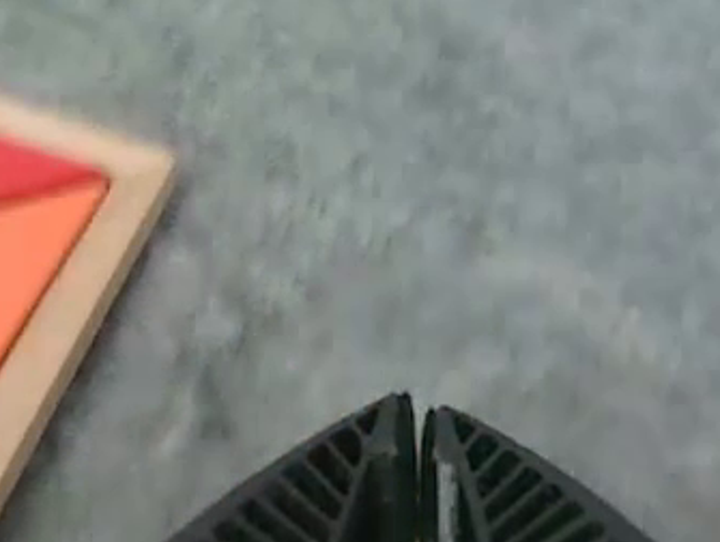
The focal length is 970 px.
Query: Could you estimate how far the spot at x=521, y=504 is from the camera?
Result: The spot at x=521, y=504 sits about 10.2 cm away.
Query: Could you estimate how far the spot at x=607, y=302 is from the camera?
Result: The spot at x=607, y=302 sits about 21.7 cm away.
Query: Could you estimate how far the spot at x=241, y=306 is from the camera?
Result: The spot at x=241, y=306 sits about 20.3 cm away.
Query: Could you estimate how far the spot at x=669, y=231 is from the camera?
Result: The spot at x=669, y=231 sits about 23.2 cm away.
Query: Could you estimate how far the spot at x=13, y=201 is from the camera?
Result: The spot at x=13, y=201 sits about 20.0 cm away.
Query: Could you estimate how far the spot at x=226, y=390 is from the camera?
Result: The spot at x=226, y=390 sits about 19.3 cm away.
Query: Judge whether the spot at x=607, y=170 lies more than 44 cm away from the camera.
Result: no
